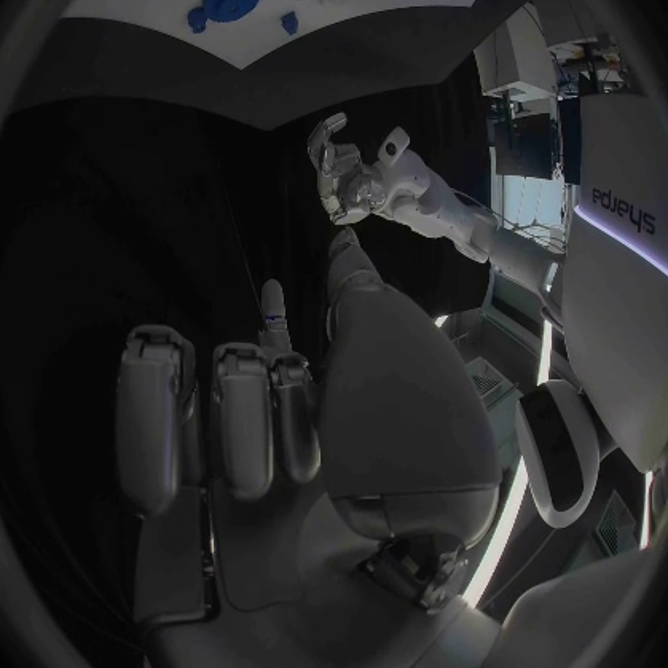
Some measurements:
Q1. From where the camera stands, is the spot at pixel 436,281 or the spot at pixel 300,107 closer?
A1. The spot at pixel 300,107

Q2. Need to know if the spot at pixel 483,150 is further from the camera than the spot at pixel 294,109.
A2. Yes

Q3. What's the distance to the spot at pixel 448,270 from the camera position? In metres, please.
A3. Roughly 1.34 m

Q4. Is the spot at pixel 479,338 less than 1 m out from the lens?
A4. No

